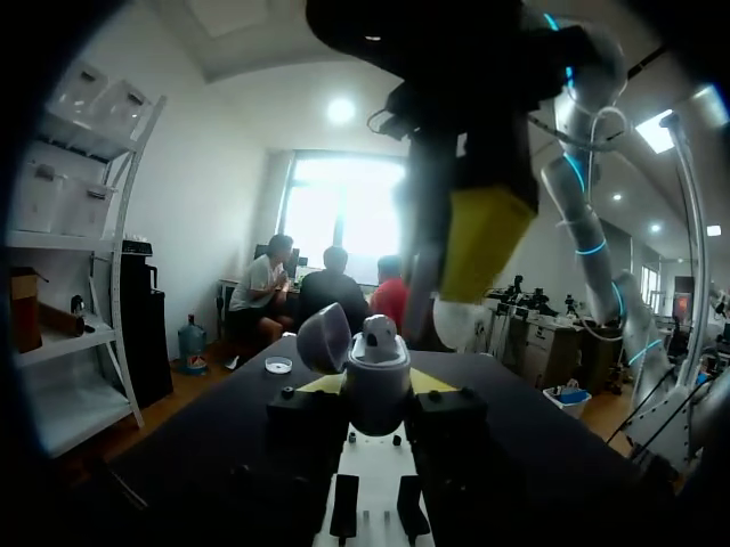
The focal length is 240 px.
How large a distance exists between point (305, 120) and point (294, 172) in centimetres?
85.6

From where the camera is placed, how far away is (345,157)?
2.863m

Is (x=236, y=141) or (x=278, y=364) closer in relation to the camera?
(x=278, y=364)

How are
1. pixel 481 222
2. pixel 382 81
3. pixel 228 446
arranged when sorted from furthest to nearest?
pixel 382 81 → pixel 228 446 → pixel 481 222

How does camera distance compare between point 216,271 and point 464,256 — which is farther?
point 216,271

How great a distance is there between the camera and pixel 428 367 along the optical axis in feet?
1.952

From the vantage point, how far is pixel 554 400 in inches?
41.75

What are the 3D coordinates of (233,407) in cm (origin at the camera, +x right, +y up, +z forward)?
(-22.2, -20.0, 28.6)

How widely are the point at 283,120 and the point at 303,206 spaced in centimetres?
116.5

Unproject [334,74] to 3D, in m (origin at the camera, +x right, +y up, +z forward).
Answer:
(-0.352, 1.749, 1.477)

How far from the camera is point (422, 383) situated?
95mm

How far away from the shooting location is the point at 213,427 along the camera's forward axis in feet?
0.729

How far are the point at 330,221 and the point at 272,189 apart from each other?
92.7cm

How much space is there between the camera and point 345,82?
5.193 ft

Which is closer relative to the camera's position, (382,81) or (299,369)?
(299,369)

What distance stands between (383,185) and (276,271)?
176.0 cm

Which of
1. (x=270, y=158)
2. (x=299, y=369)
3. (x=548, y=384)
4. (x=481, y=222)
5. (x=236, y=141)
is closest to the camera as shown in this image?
(x=481, y=222)

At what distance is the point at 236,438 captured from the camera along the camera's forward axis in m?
0.221

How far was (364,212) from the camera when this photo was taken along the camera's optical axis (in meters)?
2.896

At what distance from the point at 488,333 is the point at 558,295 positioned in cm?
109.2

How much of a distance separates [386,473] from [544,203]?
3462mm

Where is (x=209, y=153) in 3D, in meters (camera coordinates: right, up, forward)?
(-1.567, 1.184, 1.624)

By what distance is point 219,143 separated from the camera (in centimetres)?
171.4
